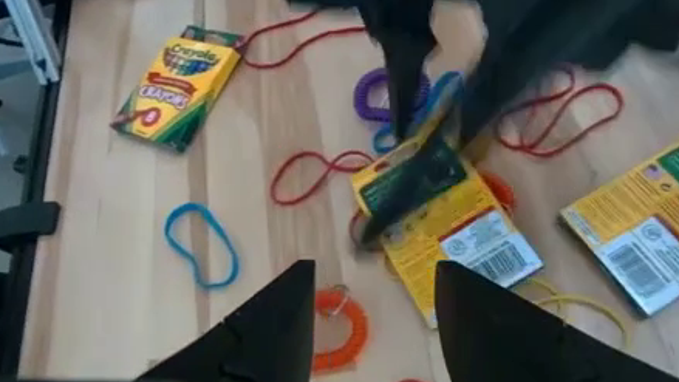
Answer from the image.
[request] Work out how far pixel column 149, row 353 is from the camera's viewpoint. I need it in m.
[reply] 0.323 metres
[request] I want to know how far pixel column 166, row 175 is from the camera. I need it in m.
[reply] 0.382 metres
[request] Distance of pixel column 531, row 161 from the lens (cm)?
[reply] 32.7 centimetres
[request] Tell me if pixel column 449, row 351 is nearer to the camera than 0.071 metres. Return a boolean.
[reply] false
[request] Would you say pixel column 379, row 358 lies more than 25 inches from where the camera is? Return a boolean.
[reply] false
